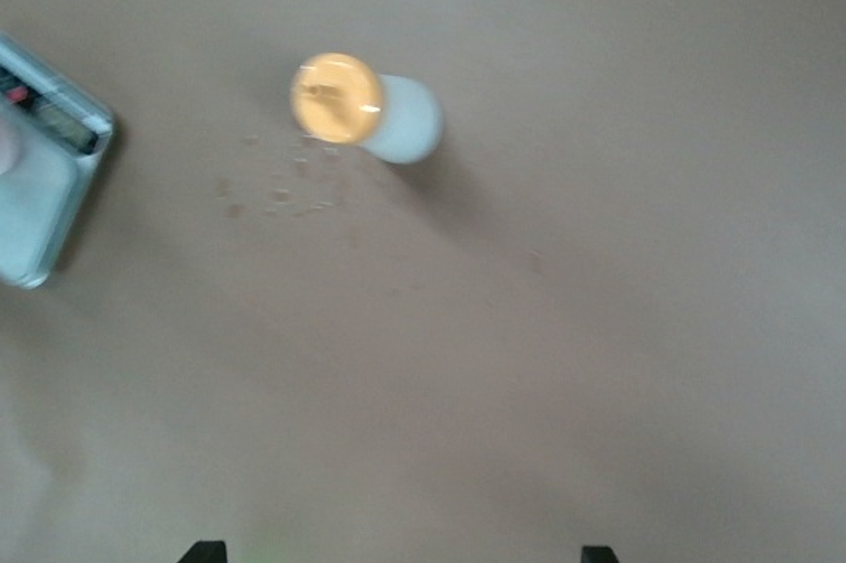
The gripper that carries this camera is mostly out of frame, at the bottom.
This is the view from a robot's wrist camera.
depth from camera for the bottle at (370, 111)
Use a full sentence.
In camera coordinates, the bottle at (370, 111) has a depth of 36.8 centimeters.

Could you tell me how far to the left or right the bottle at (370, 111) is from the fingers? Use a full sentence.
For the fingers to line up with the bottle at (370, 111), the hand should shift 3.5 centimeters left.

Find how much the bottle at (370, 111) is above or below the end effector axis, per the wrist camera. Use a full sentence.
According to the wrist camera, the bottle at (370, 111) sits relative to the claw's center line at 17.4 centimeters up.

